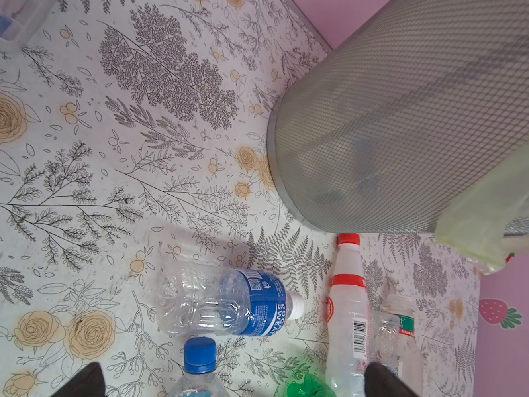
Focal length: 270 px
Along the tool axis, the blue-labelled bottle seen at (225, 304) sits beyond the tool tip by 12 cm.
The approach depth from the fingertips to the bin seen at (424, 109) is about 15 cm.
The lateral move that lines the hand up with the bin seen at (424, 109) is 14 cm right.
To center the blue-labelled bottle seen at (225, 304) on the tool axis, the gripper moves 1 cm left and 8 cm down.
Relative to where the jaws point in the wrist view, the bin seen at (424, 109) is 7 cm up.
